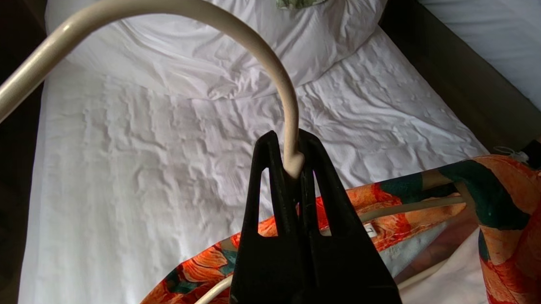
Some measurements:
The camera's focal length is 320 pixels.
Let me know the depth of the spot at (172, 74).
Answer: About 94 cm.
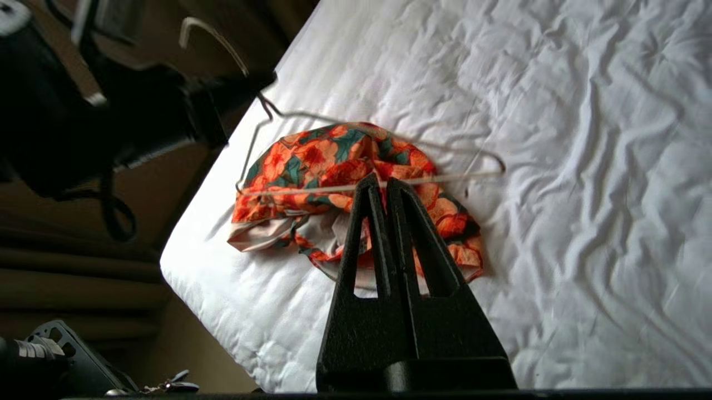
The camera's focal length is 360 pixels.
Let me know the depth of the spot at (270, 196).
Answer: About 73 cm.
